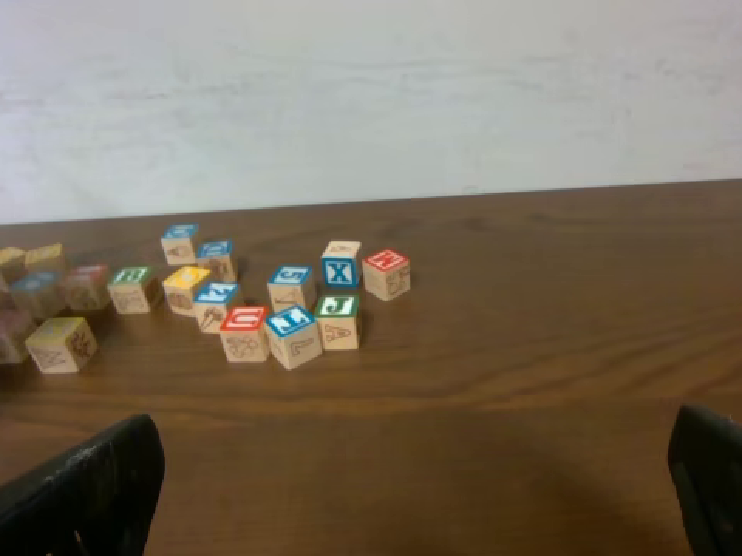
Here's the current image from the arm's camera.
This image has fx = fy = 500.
the cube @ (245, 339) forward distance from tips along the tool axis: 9.4 inches.
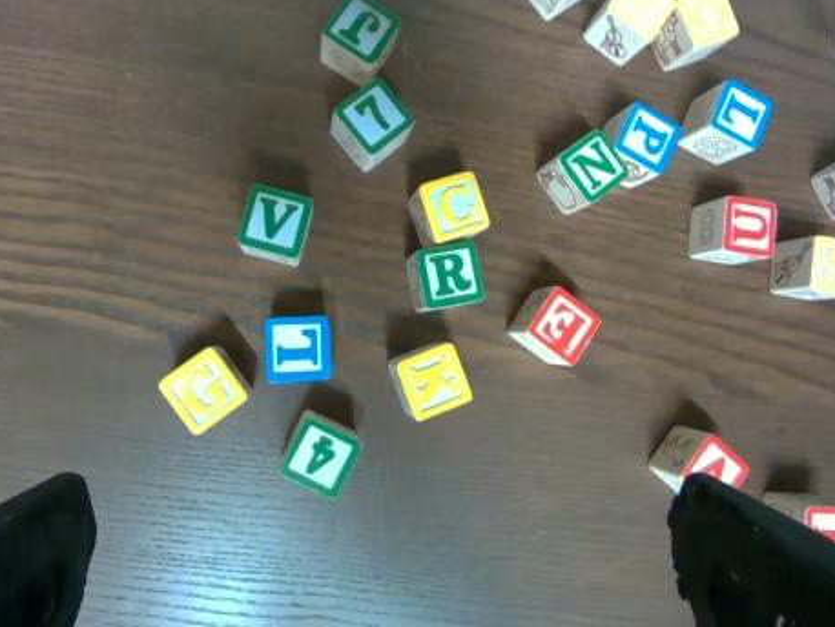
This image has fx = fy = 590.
the cube @ (203, 387) forward distance from tips along the tool axis: 6.1 inches.
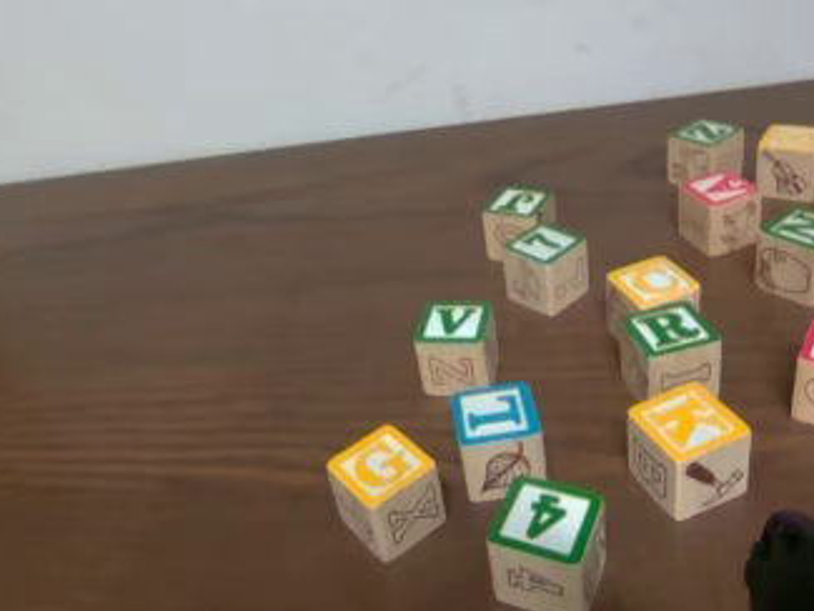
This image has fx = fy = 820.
the cube @ (687, 431) forward distance from tips along the tool axis: 6.1 inches.
